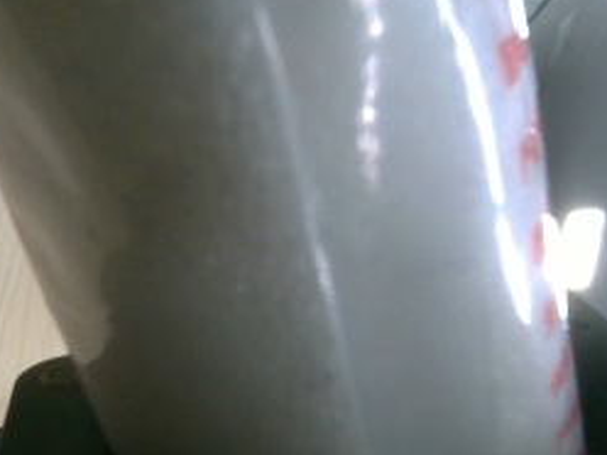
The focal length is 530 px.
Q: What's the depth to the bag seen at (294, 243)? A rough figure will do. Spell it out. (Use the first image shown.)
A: five centimetres
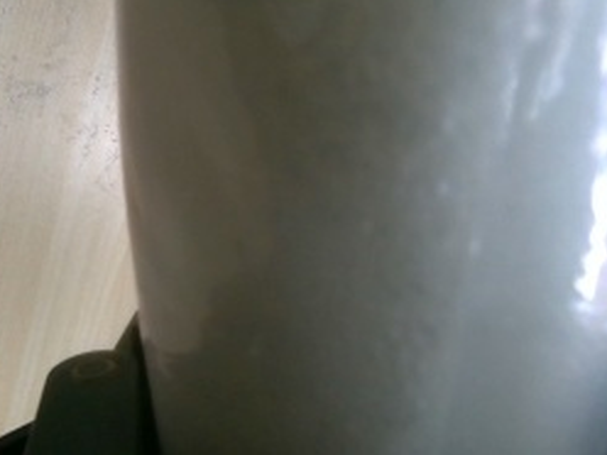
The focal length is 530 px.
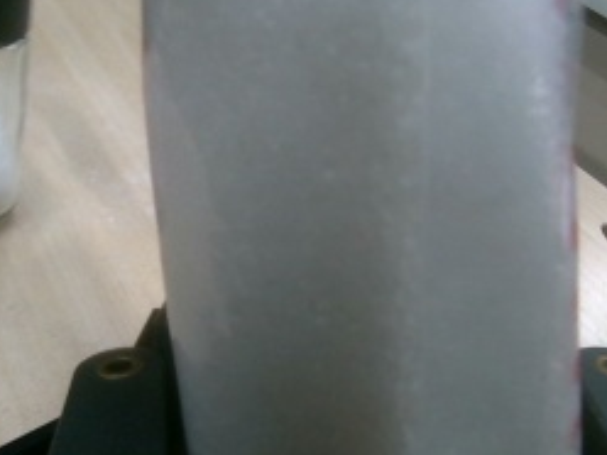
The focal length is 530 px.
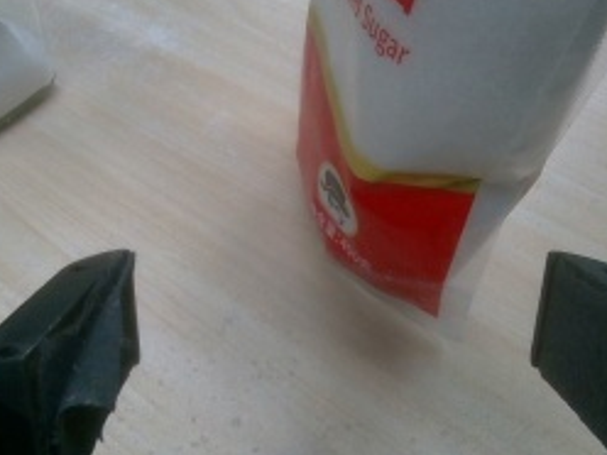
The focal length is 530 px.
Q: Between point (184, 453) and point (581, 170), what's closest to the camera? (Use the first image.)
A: point (184, 453)
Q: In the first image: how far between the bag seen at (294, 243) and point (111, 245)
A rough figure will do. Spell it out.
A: two centimetres
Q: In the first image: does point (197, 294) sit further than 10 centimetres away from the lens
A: no
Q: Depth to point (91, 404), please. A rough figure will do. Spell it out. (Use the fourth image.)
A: eight centimetres
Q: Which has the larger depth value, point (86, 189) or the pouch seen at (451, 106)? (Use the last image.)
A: point (86, 189)
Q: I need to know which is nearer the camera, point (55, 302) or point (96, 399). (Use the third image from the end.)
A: point (96, 399)
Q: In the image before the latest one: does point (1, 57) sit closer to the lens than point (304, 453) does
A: no
